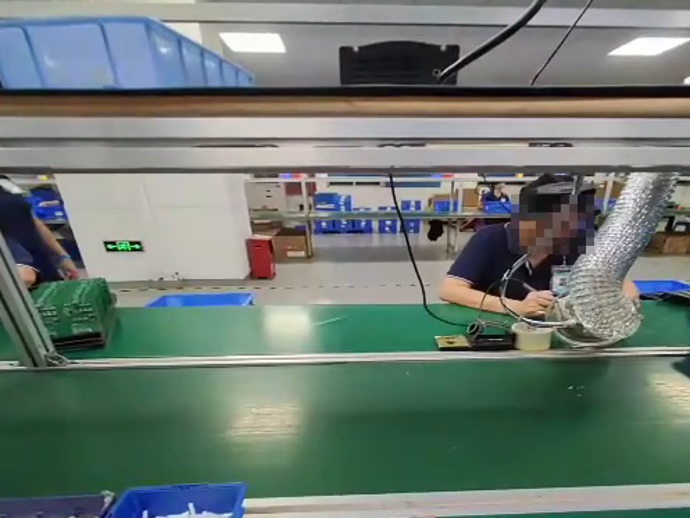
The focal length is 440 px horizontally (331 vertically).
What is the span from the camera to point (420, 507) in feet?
1.35

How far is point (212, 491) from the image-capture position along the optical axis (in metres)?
0.40

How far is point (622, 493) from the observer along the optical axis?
396 millimetres

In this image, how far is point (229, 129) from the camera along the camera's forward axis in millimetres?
344

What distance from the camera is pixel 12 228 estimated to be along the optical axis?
1967 mm

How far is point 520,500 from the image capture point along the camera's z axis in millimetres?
405

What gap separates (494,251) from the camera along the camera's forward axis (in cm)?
129.5

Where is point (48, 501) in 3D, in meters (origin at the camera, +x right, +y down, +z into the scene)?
(-0.303, 0.328, 0.410)

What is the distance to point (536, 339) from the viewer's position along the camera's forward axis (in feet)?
2.86

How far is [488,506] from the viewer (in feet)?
1.29
